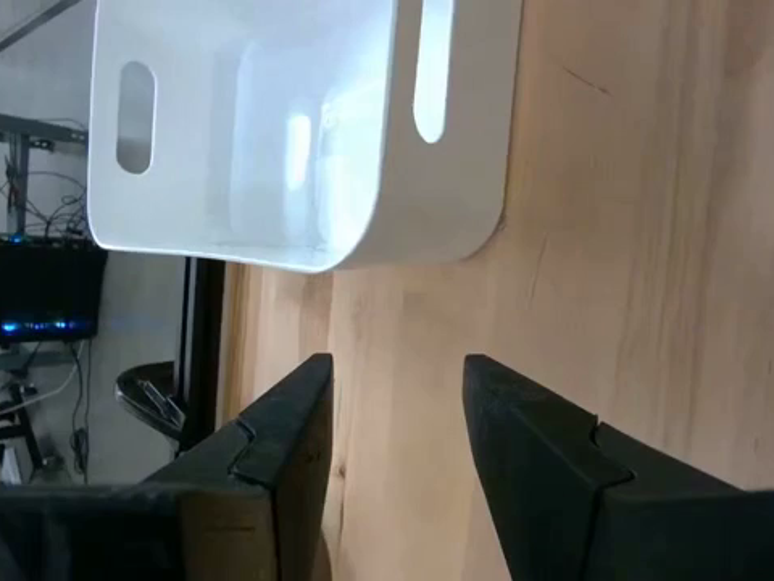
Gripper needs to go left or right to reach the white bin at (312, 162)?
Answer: I'd say left.
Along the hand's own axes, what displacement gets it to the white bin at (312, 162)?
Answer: Move the gripper 3.5 cm left, 2.8 cm up and 17.4 cm forward.
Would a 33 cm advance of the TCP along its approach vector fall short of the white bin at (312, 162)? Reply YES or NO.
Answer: NO
